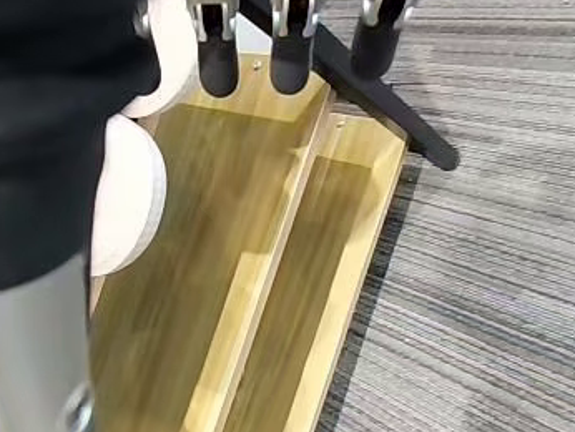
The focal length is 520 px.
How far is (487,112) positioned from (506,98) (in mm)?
23

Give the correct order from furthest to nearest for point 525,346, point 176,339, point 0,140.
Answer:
point 525,346 > point 176,339 > point 0,140

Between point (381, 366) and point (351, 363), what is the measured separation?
0.037m

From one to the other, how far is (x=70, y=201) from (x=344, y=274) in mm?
566

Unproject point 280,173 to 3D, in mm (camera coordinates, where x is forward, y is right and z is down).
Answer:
(446, -7, -36)

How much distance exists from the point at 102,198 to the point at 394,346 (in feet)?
1.522

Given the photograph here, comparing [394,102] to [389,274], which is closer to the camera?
[394,102]

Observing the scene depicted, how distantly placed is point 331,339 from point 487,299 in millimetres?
174

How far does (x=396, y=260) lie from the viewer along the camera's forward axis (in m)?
0.678

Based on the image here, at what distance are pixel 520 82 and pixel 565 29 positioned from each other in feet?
0.227

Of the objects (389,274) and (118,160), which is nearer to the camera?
(118,160)

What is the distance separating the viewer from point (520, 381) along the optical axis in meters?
0.597

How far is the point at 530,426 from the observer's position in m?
0.587

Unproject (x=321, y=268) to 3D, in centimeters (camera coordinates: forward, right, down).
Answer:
(60.7, 3.6, 5.9)

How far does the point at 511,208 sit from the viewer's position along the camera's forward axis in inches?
24.77

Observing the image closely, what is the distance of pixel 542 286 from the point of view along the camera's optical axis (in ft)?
1.978

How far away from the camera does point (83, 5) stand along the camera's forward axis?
42mm

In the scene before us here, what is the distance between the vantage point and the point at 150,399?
18.25 inches

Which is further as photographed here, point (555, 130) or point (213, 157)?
point (555, 130)

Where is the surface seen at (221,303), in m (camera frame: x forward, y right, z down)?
(0.447, -0.057, 0.075)

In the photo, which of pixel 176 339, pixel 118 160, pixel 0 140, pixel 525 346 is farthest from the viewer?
pixel 525 346

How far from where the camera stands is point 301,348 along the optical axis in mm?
604

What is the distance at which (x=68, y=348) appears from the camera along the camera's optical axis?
0.057 metres
